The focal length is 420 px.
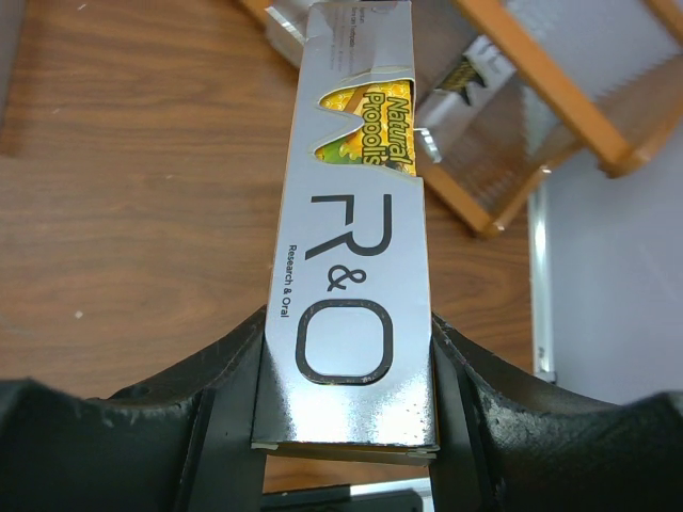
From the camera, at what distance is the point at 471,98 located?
0.376 m

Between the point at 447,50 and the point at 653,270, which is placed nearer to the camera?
the point at 653,270

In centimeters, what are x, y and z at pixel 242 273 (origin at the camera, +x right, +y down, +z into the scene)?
(-9.8, 1.0, 38.3)

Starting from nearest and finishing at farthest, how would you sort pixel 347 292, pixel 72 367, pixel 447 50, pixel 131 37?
pixel 347 292, pixel 72 367, pixel 131 37, pixel 447 50

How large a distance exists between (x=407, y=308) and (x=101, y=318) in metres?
0.327

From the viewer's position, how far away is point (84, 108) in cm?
36.2

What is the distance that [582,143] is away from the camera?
30.1 centimetres

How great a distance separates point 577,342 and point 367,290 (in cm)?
43.0

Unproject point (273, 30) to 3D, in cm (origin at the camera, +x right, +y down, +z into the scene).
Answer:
(-6.6, -20.1, 35.9)

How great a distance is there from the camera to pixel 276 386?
0.253 ft

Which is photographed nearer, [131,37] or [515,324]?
[131,37]

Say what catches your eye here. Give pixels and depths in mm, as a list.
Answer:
- silver toothpaste carton (351, 256): 129 mm

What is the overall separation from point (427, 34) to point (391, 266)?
403 millimetres

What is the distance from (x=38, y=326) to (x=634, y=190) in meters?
0.549

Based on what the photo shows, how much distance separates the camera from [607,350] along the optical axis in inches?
16.82

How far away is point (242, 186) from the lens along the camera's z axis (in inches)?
15.32

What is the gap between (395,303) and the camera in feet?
0.394

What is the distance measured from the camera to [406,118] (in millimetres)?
158
